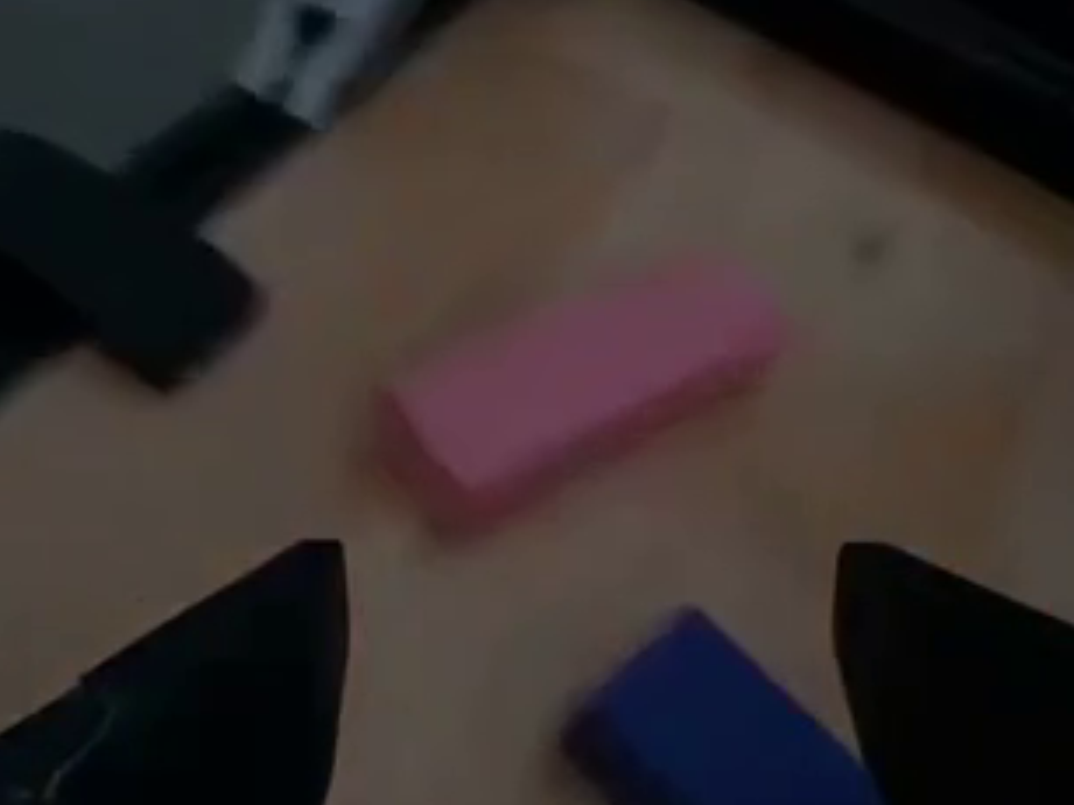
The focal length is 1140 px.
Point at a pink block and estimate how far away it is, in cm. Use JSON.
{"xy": [554, 390], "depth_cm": 18.5}
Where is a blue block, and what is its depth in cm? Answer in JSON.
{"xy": [725, 771], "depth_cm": 15.0}
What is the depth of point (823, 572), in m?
0.190
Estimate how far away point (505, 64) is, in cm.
25.8
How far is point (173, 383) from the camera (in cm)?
18.6
